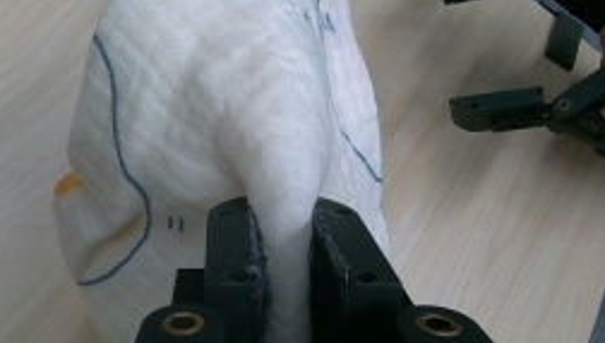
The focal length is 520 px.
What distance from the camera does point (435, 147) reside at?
301mm

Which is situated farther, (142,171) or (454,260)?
(454,260)

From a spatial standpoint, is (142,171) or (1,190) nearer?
(142,171)

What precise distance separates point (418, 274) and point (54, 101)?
191mm

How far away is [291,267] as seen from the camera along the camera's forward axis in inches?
3.66

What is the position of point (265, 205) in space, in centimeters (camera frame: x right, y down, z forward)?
(-0.7, 0.6, 9.5)

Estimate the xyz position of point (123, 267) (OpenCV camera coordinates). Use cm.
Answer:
(-4.7, 2.5, 13.1)

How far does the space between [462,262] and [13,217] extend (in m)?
0.215

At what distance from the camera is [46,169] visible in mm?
208

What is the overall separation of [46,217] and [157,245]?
0.103 metres

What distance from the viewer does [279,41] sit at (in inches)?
4.09

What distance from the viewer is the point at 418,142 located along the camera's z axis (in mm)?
298

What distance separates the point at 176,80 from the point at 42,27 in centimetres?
16.8

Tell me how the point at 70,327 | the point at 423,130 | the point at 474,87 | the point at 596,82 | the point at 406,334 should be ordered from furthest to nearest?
the point at 474,87 > the point at 423,130 > the point at 596,82 > the point at 70,327 > the point at 406,334

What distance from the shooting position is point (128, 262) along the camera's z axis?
130 mm

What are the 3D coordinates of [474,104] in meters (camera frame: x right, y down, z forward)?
(0.080, -0.031, 0.262)

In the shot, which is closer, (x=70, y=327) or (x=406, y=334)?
(x=406, y=334)

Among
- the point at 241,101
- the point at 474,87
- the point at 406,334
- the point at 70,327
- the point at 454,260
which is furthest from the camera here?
the point at 474,87

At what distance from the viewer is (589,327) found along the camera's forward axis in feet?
0.957

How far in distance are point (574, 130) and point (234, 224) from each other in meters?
0.215

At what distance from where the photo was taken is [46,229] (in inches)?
7.80

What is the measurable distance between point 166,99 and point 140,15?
0.018 metres

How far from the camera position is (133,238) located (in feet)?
0.412
